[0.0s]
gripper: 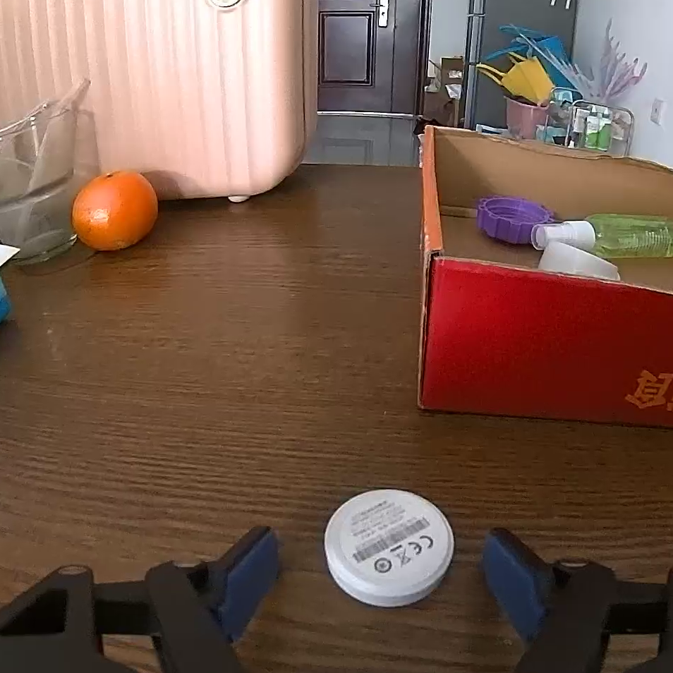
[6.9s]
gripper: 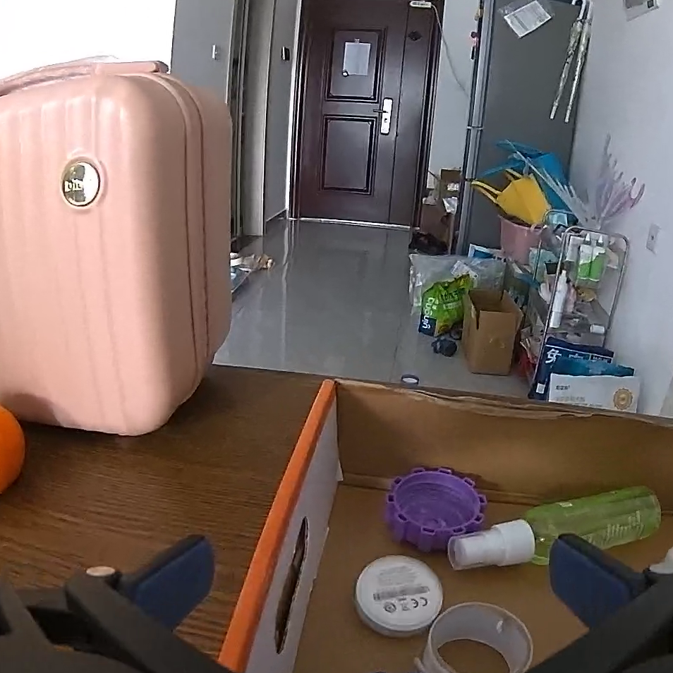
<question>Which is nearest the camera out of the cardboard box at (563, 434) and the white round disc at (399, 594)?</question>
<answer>The white round disc.</answer>
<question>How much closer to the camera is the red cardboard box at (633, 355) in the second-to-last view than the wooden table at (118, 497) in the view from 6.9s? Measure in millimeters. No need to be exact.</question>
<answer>99 millimeters.</answer>
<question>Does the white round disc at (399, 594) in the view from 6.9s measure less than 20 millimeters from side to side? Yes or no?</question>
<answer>No.</answer>
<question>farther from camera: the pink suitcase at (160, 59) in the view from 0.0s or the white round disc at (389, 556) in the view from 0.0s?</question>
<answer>The pink suitcase.</answer>
